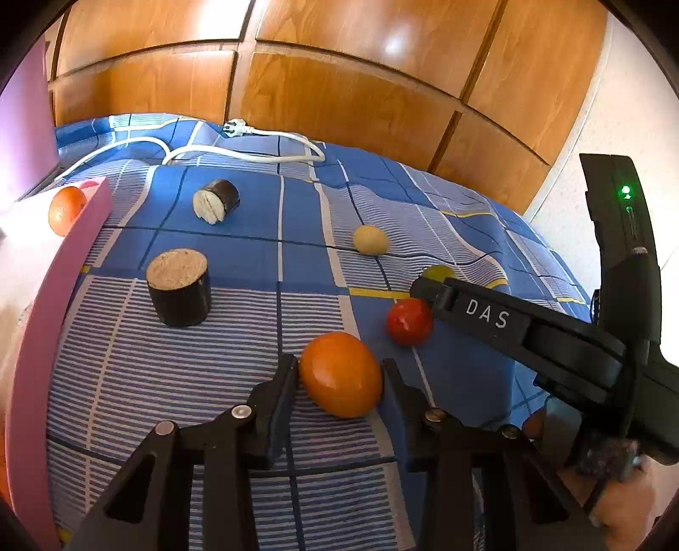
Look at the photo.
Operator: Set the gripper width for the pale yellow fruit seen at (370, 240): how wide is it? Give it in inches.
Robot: around 1.2 inches
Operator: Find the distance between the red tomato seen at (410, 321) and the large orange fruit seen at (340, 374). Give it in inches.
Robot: around 2.3 inches
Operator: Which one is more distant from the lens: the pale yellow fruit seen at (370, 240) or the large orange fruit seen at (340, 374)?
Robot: the pale yellow fruit
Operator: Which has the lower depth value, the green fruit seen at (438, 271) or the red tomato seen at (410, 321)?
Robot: the red tomato
